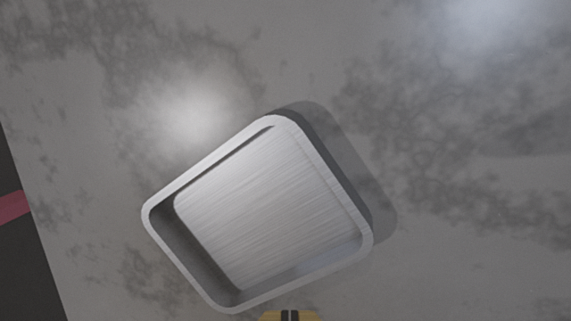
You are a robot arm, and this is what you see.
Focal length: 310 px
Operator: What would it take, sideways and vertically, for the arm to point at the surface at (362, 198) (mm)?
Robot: right by 49, up by 8
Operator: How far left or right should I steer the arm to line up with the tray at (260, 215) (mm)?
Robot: left by 20
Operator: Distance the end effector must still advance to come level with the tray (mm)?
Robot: 123
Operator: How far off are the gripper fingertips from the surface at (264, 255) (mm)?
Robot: 137
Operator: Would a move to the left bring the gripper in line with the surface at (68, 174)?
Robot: yes
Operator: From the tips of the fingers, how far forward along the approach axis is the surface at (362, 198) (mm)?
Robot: 106
